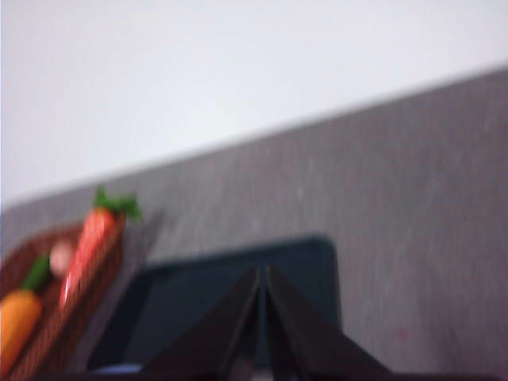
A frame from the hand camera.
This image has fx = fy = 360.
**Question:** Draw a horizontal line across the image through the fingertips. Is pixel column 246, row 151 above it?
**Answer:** yes

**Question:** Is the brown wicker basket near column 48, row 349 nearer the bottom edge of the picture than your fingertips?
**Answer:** yes

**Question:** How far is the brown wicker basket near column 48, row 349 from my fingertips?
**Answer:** 13.2 in

